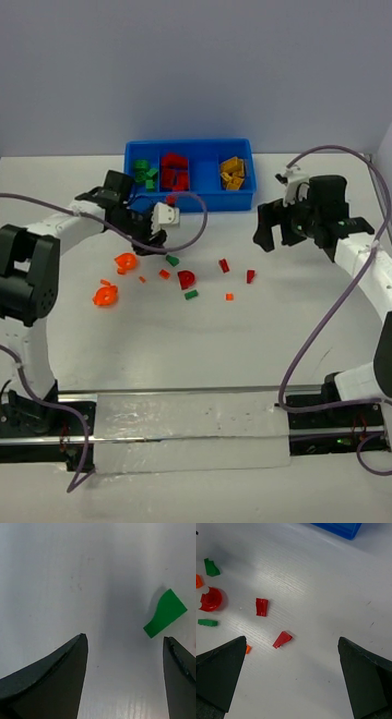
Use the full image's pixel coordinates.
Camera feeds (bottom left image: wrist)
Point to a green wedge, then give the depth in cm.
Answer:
(165,612), 17.9 cm

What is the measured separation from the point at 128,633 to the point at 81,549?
7.3cm

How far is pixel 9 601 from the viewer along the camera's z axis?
0.222m

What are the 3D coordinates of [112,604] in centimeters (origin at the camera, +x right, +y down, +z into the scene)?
(1.1, -1.2, 20.2)

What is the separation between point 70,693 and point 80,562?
0.384 feet

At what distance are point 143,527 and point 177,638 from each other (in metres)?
0.085

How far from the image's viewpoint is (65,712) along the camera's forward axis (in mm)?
109

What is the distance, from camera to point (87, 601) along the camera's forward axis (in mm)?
207

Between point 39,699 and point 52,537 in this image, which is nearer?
point 39,699

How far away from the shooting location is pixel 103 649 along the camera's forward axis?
205mm

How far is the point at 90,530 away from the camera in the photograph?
20.4 centimetres

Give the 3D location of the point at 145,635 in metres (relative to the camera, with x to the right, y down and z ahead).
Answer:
(0.035, 0.010, 0.197)

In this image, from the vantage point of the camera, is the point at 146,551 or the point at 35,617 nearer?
the point at 146,551

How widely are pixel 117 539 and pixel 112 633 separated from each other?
0.070m

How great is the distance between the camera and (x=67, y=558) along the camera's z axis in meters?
0.209

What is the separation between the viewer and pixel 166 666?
138mm

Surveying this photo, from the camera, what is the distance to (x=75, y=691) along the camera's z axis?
126 mm

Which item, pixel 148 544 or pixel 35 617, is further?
pixel 35 617
